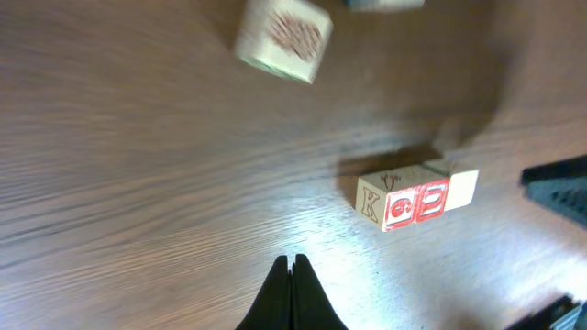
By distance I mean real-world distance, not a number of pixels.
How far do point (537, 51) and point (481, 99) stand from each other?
0.079 meters

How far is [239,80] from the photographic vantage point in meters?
0.161

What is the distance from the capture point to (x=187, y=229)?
0.568 feet

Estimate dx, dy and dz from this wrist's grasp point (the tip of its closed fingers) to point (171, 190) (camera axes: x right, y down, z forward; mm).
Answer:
(-66, -20, 67)

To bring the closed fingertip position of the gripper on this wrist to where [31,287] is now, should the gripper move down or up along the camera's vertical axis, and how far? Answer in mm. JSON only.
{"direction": "down", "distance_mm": 27}

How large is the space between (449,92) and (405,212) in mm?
105

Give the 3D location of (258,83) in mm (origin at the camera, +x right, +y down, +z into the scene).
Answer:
(-20, -46, 166)

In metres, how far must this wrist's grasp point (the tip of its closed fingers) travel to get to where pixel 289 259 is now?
0.124

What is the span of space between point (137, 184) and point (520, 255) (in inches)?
17.92

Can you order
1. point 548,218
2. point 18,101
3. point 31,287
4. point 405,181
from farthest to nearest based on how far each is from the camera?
point 548,218 → point 405,181 → point 31,287 → point 18,101

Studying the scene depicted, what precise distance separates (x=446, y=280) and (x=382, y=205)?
0.188 meters

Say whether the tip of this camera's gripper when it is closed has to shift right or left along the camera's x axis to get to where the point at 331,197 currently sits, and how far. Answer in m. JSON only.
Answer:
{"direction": "right", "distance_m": 0.028}

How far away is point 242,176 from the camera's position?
178mm

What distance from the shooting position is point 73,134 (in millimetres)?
135

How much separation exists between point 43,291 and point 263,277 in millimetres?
122

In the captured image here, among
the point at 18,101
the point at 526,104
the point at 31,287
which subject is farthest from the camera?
the point at 526,104

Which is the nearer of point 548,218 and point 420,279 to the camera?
point 420,279

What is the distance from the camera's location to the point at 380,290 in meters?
0.273

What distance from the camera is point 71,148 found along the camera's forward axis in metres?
0.136

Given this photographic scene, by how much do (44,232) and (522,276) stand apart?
52.7cm

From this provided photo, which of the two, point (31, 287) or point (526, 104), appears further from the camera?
point (526, 104)

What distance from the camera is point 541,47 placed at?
0.269 m

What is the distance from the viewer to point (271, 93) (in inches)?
6.74

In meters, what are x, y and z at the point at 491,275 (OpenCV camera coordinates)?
(0.244, 0.136, 0.365)

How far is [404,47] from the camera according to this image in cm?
20.2

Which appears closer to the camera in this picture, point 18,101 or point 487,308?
point 18,101

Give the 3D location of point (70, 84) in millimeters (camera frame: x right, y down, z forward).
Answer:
(-99, -36, 130)
